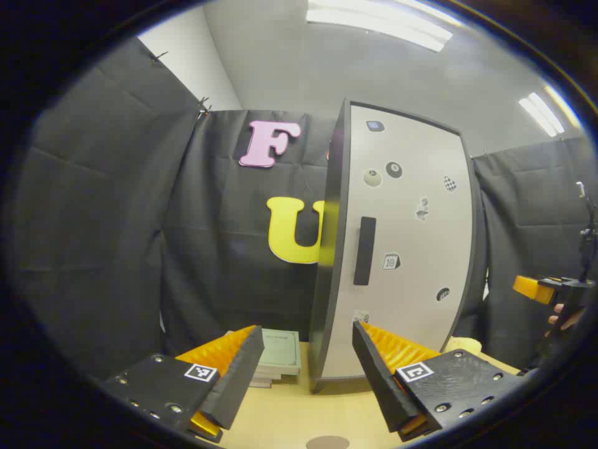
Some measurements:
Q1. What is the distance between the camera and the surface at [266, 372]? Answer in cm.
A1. That's 49.6 centimetres.

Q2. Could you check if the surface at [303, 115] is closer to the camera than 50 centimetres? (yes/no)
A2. no

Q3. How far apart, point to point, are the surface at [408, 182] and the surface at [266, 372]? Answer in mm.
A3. Approximately 799 millimetres.

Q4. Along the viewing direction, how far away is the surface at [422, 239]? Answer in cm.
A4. Looks like 42.4 centimetres.

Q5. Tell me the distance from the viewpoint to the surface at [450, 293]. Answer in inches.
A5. About 16.2 inches.

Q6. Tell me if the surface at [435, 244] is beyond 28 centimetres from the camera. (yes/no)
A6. yes

